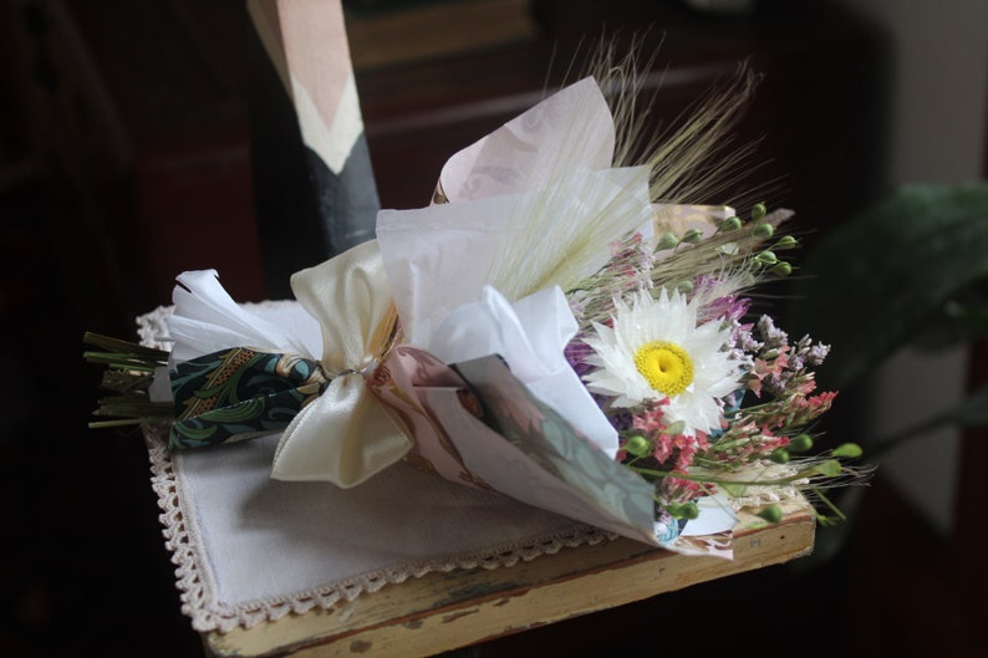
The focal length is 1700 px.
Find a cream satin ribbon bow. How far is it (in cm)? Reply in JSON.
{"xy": [346, 360], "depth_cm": 61.7}
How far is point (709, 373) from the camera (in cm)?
57.3
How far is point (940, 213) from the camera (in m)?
0.476
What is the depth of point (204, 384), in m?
0.612
